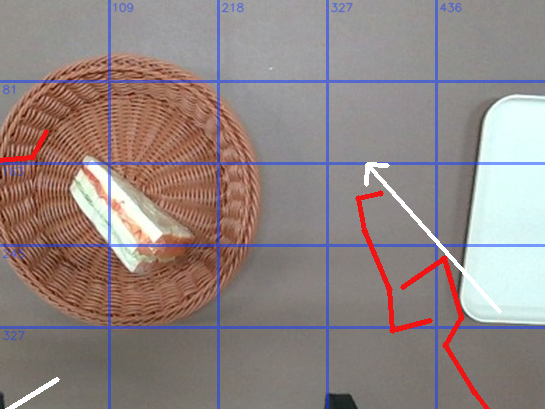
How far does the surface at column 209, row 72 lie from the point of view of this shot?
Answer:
61.1 cm or so.
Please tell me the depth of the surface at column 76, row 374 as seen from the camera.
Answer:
64.5 cm, roughly.
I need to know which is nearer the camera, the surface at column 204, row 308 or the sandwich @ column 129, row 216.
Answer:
The closer one is the sandwich @ column 129, row 216.
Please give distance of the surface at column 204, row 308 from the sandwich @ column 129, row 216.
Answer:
Just about 17.5 cm.
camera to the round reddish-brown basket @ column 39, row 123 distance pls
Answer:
Close to 57.4 cm.
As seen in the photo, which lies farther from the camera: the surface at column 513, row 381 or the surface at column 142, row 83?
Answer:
That's the surface at column 513, row 381.
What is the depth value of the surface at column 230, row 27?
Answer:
60.6 cm, roughly.
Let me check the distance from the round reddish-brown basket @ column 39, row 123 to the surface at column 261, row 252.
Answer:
They're about 29.0 cm apart.
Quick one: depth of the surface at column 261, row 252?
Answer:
Close to 64.4 cm.
